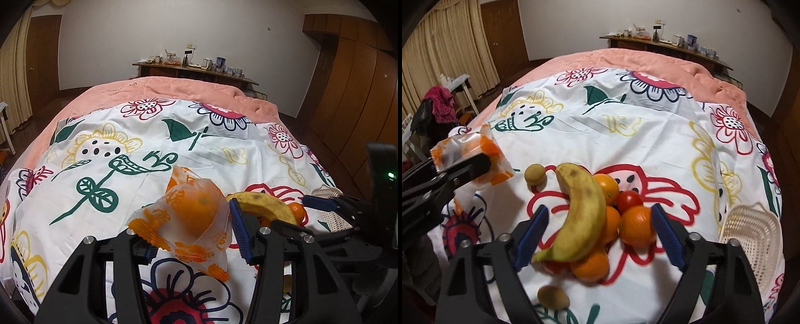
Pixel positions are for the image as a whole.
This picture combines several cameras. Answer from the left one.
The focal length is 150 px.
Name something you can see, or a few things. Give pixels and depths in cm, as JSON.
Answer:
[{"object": "translucent orange-printed bag", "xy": [191, 215], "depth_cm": 8.5}]

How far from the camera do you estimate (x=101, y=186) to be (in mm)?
161

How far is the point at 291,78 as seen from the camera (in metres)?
2.360

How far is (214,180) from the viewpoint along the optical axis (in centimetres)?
25.0

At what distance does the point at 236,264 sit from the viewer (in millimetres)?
145

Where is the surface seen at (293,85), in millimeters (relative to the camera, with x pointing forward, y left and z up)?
(2463, -2019, 1644)

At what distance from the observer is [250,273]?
0.463 feet

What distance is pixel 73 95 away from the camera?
2.148 m

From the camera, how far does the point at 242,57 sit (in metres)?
2.189

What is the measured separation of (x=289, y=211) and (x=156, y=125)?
1.367ft

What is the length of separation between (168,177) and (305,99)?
145.14 inches

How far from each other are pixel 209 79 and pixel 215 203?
8.128 feet

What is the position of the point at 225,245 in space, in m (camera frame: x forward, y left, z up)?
(0.103, -0.021, -0.062)

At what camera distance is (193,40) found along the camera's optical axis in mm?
1985

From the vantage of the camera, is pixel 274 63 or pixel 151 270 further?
pixel 274 63

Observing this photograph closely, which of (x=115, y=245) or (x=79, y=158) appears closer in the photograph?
(x=115, y=245)

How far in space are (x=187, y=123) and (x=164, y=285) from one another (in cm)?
41.8

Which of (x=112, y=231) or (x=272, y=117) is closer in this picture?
(x=112, y=231)
